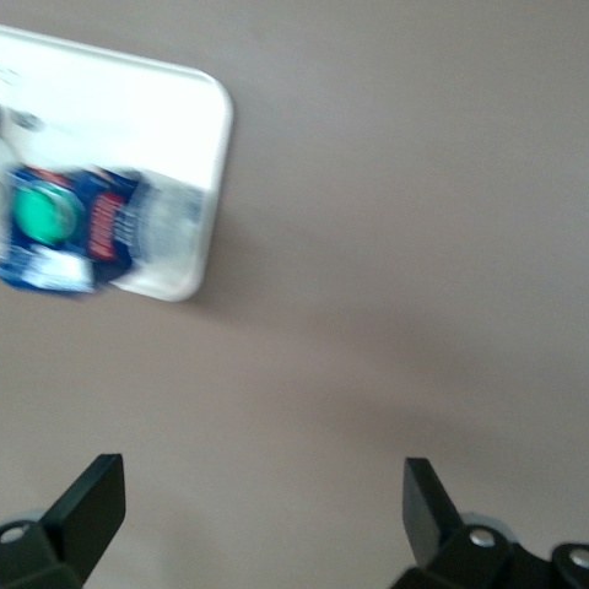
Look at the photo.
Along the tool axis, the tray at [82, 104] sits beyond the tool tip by 32.4 cm.
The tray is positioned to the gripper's left.
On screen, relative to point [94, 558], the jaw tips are higher.
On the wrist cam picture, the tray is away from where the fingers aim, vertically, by 21.1 cm up.
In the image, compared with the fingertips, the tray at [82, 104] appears higher.
